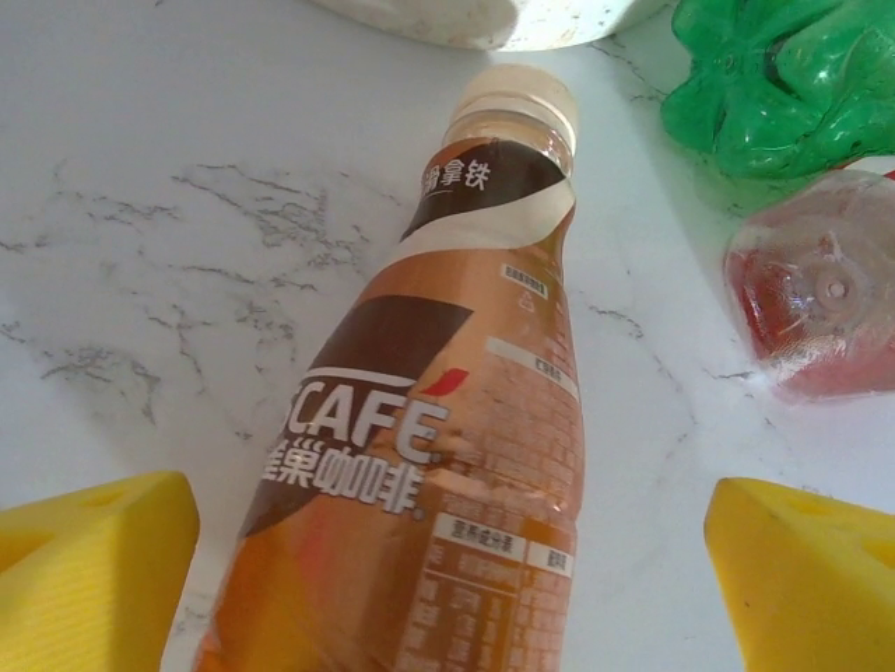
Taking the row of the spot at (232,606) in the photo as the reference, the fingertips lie above it.
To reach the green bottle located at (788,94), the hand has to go right.
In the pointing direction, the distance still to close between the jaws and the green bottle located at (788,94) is 0.079 metres.
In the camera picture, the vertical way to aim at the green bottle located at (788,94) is up.
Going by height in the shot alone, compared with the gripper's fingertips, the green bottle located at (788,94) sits higher.
